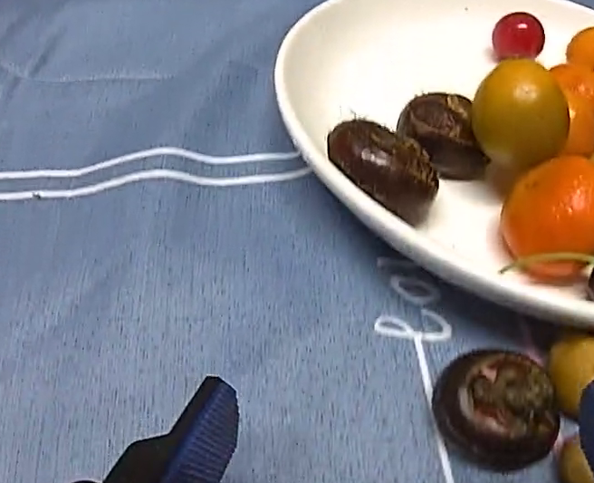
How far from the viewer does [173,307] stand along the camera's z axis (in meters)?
0.183

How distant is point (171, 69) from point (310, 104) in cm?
10.3

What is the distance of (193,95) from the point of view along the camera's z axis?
10.40 inches

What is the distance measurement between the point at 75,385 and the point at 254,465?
0.204ft

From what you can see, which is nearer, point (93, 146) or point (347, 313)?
point (347, 313)

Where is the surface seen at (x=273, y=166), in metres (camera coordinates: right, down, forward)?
(-0.010, -0.031, 0.230)

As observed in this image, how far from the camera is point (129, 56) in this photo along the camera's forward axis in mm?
294

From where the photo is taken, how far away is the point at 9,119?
253mm

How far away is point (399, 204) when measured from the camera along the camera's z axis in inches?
7.08

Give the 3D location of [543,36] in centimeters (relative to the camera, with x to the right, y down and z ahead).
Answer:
(13.2, -11.5, 27.0)

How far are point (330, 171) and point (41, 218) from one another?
0.121m

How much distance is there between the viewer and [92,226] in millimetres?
206

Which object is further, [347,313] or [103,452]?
[347,313]

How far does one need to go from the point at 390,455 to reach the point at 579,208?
0.096 metres

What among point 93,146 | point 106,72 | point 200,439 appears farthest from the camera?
point 106,72

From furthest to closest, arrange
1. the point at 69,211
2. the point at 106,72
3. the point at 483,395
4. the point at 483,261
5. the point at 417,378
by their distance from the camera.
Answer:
the point at 106,72 > the point at 69,211 > the point at 483,261 > the point at 417,378 > the point at 483,395

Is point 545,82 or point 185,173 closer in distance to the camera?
point 545,82

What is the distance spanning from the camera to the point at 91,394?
16.0 cm

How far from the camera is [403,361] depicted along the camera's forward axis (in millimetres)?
169

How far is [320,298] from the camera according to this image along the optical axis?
0.184 metres

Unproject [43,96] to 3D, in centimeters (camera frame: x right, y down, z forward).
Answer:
(-13.8, -7.5, 26.8)

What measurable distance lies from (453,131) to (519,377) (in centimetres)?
9.9

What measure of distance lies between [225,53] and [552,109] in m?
0.185
